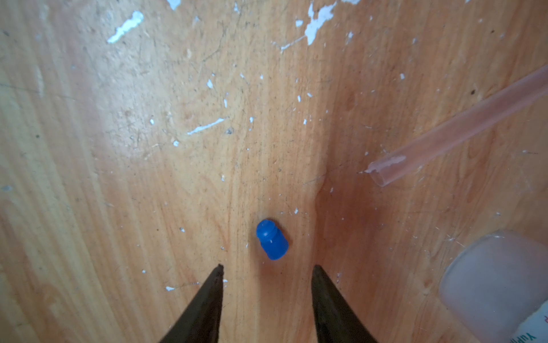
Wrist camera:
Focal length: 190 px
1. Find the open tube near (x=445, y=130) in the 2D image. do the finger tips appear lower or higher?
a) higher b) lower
b)
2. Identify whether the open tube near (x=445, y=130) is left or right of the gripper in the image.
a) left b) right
b)
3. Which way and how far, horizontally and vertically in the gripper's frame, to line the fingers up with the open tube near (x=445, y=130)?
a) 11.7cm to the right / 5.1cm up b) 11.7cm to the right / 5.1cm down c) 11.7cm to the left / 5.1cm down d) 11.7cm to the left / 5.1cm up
a)
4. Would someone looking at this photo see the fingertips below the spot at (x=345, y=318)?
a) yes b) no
b)
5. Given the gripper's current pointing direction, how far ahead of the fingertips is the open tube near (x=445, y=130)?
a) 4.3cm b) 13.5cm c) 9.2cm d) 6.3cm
d)
